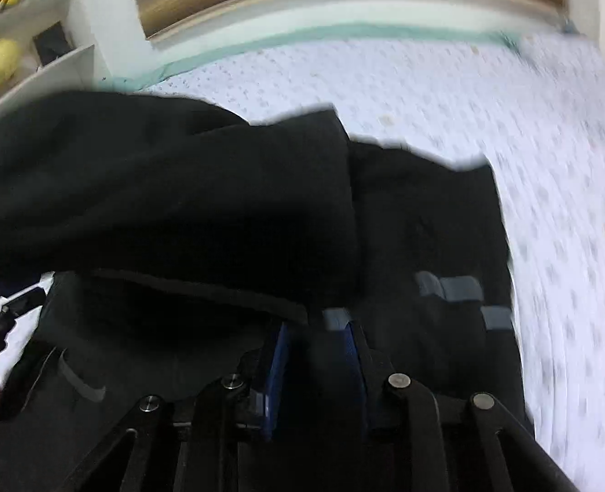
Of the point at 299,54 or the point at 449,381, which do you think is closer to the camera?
the point at 449,381

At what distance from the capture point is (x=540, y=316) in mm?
135

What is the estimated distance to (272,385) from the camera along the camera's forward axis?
0.245ft

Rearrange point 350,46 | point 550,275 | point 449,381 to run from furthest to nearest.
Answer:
point 350,46
point 550,275
point 449,381

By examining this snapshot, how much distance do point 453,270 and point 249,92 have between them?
52.2 centimetres

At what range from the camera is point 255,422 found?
0.061m

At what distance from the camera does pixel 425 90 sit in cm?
38.5

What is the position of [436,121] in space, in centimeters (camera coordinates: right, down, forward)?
(17.5, -16.7, 31.6)

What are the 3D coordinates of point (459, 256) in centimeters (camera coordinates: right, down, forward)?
(9.1, 0.6, 14.6)

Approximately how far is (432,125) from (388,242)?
0.790 ft

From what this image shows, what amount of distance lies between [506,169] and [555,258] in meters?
0.120

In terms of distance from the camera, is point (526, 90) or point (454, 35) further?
point (454, 35)

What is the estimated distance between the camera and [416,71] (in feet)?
1.448

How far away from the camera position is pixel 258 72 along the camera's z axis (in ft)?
1.864

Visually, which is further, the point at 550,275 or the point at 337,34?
the point at 337,34

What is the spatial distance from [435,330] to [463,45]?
29.10 inches

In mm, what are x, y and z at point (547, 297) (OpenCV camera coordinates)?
(173, 35, 141)

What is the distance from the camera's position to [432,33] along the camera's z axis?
1.770 ft

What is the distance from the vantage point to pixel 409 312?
0.130 m

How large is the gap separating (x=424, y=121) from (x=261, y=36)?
0.684m

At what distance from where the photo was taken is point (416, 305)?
13.2 cm

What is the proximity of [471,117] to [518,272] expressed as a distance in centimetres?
26.1

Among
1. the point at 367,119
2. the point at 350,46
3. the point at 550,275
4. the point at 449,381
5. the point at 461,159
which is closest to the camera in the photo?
the point at 449,381
